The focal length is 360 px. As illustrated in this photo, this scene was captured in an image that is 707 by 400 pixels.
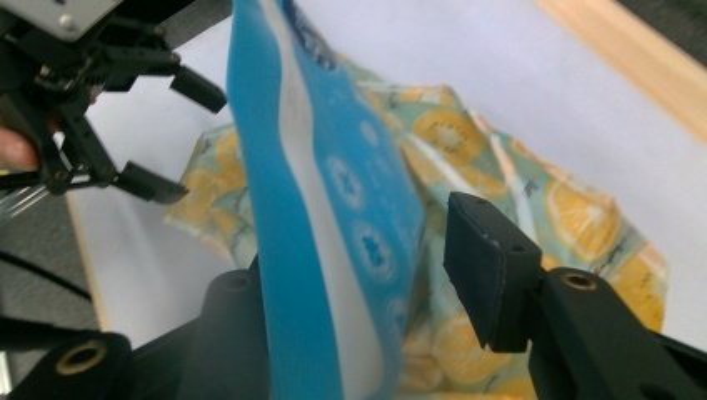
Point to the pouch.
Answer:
(334, 219)

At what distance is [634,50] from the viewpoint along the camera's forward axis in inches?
12.95

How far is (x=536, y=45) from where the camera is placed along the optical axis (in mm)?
339

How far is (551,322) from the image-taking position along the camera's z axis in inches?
2.53

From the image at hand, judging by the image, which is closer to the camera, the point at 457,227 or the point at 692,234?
the point at 457,227

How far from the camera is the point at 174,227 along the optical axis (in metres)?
0.346

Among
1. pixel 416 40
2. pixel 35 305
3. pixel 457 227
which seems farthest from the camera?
pixel 35 305

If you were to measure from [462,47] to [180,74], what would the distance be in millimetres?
256

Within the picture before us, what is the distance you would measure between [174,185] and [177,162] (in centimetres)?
14.9

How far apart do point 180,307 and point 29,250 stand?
128.8cm

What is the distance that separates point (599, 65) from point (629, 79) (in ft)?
0.092

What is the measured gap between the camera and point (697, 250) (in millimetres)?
261

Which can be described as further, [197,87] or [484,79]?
[484,79]

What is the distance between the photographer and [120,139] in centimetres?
39.1

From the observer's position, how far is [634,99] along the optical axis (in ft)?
1.001

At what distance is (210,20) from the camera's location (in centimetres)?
124.9

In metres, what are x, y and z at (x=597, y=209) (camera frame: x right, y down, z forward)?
(0.121, 0.005, 0.178)

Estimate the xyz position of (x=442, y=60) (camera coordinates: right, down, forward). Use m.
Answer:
(0.087, -0.135, 0.351)
